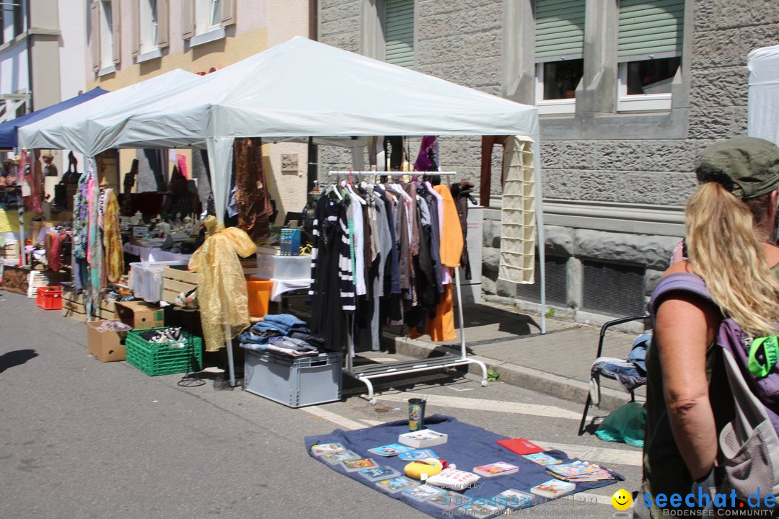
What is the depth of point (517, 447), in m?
5.613
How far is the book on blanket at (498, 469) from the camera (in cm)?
516.4
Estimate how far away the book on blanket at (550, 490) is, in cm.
489.5
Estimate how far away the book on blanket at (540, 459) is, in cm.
538.7
